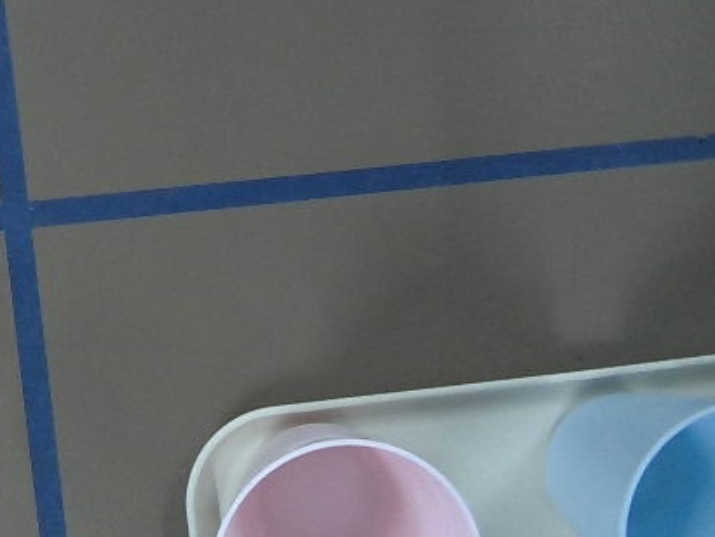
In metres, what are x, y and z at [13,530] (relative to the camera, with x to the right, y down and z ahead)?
(-0.127, 0.097, 0.287)

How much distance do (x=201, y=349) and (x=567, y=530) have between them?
6.20 inches

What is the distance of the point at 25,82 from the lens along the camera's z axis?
0.29 meters

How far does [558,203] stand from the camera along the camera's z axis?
0.32 metres

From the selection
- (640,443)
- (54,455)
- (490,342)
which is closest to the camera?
(640,443)

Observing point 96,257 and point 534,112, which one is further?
point 534,112

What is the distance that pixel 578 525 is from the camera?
0.917 ft

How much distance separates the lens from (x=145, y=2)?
299 millimetres

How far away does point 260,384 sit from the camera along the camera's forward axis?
30.3 cm

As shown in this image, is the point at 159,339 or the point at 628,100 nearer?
the point at 159,339

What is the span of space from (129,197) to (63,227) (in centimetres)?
2.7

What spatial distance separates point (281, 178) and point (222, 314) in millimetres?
56

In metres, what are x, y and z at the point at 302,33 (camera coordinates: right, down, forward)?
(-0.021, -0.089, 0.308)

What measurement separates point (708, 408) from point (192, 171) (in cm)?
18.9

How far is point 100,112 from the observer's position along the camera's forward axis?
29.5 cm

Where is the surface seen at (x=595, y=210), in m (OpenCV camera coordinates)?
(0.092, -0.023, 0.326)

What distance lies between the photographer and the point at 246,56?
12.00 inches

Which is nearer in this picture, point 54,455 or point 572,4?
point 54,455

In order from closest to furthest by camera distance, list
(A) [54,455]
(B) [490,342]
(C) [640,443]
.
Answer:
(C) [640,443] → (A) [54,455] → (B) [490,342]

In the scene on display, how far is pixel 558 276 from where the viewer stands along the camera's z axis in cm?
32.3

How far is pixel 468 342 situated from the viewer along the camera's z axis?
31.6 centimetres

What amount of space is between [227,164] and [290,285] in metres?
0.05

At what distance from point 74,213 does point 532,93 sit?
18.1cm
